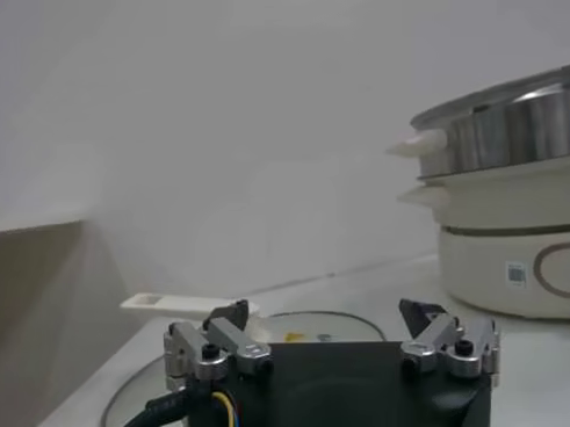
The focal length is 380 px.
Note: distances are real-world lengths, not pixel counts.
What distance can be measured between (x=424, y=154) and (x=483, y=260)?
128 millimetres

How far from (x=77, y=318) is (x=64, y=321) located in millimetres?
24

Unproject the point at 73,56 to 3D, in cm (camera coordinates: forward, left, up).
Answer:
(68.1, 36.6, 27.3)

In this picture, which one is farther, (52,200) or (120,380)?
(52,200)

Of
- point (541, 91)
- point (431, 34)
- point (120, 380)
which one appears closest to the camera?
point (541, 91)

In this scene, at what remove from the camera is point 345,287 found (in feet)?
2.023

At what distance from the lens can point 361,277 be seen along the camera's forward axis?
0.648 metres

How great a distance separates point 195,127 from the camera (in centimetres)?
68.9

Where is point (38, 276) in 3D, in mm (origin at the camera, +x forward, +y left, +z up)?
(717, 449, -116)

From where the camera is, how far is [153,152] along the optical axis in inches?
27.35

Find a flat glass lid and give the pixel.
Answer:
[314,325]

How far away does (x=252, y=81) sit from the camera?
68.0cm

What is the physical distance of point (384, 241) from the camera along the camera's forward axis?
703mm

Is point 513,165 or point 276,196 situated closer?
point 513,165

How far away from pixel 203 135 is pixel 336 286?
1.156 ft

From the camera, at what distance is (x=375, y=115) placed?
68.3 cm

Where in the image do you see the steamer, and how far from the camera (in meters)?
(557,117), 0.305 meters

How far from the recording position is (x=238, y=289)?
71.8 cm

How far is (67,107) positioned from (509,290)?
734 mm
